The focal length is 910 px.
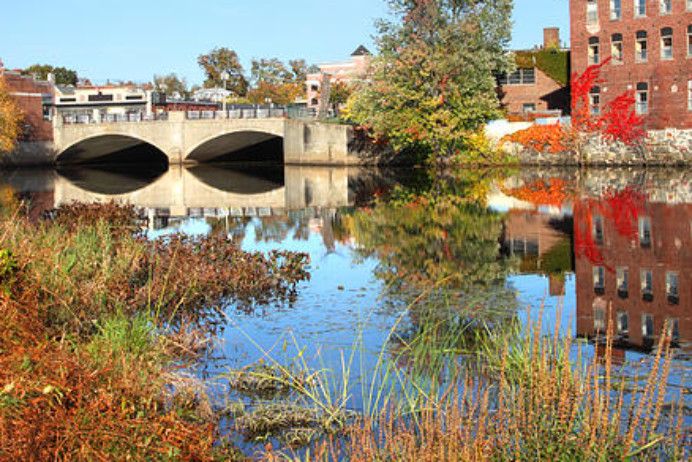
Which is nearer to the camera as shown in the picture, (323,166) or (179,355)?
(179,355)

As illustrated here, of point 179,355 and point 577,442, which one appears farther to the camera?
point 179,355

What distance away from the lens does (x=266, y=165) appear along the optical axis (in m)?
66.9

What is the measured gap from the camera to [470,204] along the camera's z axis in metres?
29.5

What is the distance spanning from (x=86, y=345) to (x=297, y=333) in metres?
3.75

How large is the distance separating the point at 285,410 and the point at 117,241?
9.38m

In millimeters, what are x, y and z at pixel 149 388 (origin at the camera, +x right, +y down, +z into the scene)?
(-1472, 1162, 6944)

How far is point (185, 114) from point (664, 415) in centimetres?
5680

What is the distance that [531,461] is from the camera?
4.55m

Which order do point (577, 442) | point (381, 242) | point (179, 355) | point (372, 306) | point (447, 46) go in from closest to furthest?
point (577, 442) < point (179, 355) < point (372, 306) < point (381, 242) < point (447, 46)

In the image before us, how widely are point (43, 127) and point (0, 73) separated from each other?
8.34 metres

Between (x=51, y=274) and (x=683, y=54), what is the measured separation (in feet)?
151

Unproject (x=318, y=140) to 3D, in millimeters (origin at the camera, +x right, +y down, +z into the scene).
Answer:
(-1826, -5976, 59458)

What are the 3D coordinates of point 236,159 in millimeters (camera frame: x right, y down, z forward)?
(-8885, -5837, 73321)

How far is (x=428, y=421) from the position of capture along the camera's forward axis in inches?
198

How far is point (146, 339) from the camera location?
9.00 m

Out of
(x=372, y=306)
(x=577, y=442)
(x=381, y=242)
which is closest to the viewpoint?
(x=577, y=442)

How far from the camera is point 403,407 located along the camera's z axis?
276 inches

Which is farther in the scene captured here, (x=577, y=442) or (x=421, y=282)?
(x=421, y=282)

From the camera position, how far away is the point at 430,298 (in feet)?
43.1

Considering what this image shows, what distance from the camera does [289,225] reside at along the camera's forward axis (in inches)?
970

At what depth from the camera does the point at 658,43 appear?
50.7m

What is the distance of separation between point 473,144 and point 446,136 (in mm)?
1736
